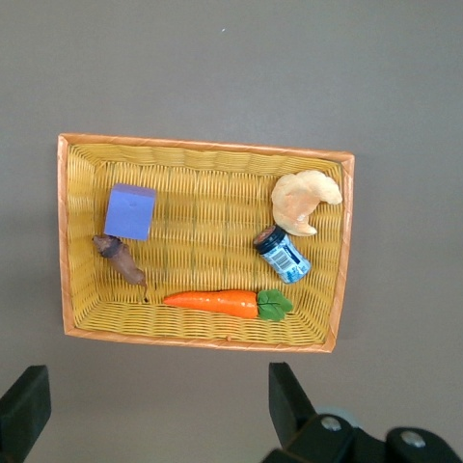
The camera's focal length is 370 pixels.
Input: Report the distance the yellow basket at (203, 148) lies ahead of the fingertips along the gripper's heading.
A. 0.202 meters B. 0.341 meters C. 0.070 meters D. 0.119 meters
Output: B.
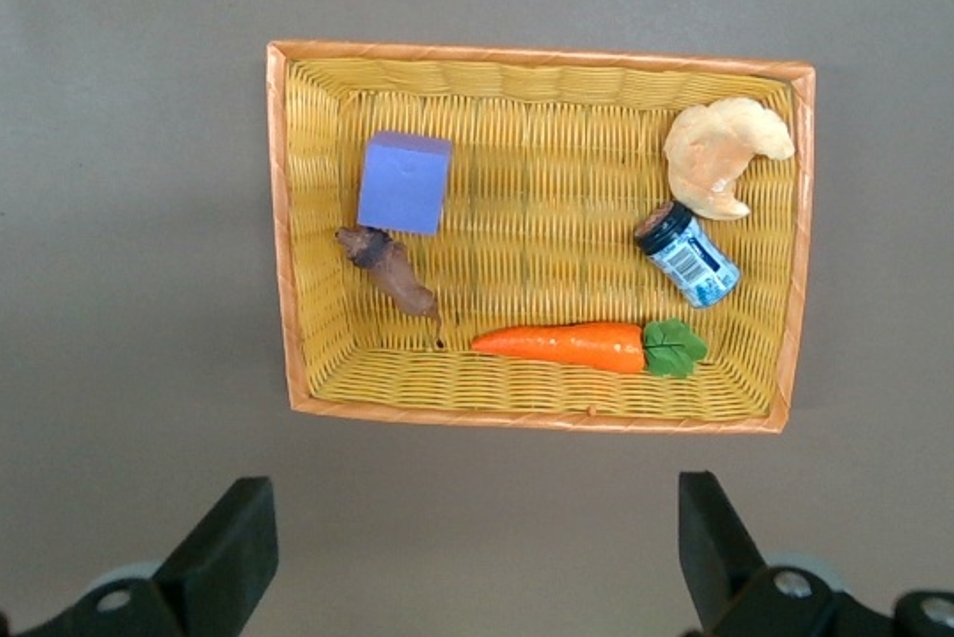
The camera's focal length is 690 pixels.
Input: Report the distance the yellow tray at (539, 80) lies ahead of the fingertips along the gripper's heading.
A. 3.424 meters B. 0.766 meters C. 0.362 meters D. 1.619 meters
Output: C.
